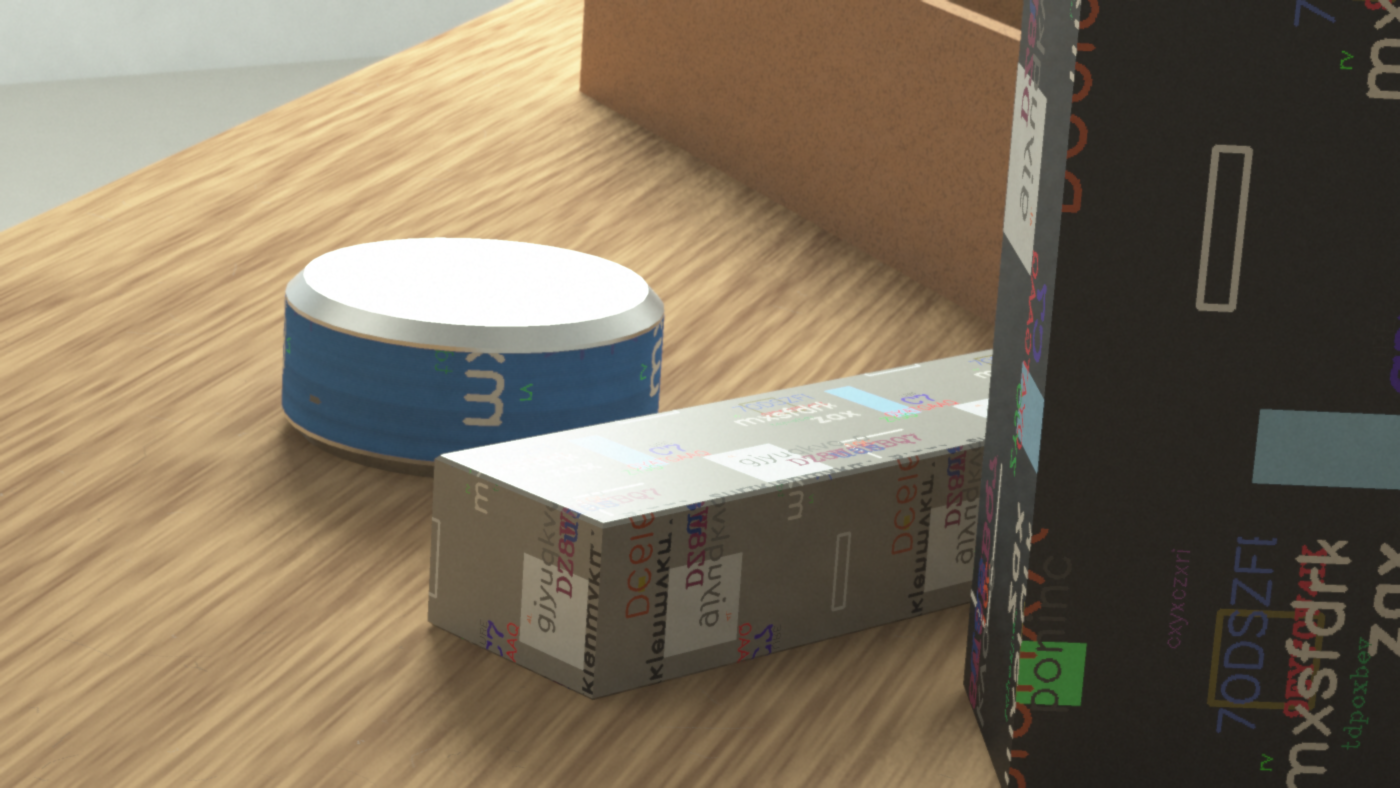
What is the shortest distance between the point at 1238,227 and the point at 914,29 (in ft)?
1.26

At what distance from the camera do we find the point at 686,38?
1.12 m

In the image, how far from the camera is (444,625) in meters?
0.69

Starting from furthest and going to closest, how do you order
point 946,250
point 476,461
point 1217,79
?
point 946,250, point 476,461, point 1217,79

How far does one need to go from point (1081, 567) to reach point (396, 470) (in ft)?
0.71

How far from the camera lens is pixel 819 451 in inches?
27.85

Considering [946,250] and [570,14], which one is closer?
[946,250]

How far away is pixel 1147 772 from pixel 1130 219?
0.323ft

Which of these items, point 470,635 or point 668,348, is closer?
point 470,635

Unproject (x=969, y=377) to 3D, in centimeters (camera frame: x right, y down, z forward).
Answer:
(5.7, -0.3, 76.6)

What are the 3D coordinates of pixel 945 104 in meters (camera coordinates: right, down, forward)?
(0.065, -0.077, 0.964)

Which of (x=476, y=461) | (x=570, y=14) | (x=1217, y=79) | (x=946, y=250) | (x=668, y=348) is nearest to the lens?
(x=1217, y=79)

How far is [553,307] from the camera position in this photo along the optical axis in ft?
2.62

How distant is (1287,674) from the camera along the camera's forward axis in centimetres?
62.6

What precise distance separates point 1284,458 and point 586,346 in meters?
0.21

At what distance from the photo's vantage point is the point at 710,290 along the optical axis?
3.156 feet

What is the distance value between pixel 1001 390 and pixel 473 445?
165 mm

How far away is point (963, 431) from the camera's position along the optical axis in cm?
72.7

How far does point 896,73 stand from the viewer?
990mm

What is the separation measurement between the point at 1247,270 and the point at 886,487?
0.394 ft

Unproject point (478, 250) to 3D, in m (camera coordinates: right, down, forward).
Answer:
(-0.051, -0.033, 0.842)

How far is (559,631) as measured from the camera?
669 millimetres

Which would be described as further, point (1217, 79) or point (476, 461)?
point (476, 461)
